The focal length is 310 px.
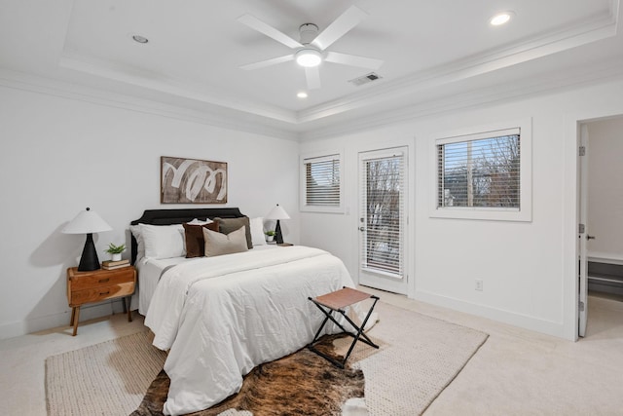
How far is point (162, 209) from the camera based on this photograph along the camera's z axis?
3898 millimetres

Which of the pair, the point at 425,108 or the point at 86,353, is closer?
the point at 86,353

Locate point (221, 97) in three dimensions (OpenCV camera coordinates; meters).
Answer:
(-1.14, -1.40, 3.94)

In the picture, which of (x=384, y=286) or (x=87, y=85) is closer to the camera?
(x=87, y=85)

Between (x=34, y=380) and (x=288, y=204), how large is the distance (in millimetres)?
3773

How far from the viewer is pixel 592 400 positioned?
2029 mm

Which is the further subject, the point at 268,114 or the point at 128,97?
the point at 268,114

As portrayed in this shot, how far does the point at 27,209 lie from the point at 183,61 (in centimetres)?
211

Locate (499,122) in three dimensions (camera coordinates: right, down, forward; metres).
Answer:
(2.00, -0.91, 3.29)

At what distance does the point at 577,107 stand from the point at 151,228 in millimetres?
4438

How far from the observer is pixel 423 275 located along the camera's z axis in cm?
395

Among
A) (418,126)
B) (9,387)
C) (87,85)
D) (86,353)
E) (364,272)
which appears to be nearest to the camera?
(9,387)

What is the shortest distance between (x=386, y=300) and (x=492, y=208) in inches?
65.4

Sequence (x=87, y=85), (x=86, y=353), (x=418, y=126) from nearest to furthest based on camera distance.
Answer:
(x=86, y=353)
(x=87, y=85)
(x=418, y=126)

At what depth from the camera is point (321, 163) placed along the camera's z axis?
5242 millimetres

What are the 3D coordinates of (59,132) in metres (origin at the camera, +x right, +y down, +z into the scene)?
(-2.61, -0.79, 3.21)

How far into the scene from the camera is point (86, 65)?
9.72 feet

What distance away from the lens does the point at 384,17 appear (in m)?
2.35

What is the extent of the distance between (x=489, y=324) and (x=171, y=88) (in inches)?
169

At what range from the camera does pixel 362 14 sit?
1.93 metres

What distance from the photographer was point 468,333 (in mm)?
2998

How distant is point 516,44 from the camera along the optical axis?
8.93 ft

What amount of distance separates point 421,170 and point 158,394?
350cm
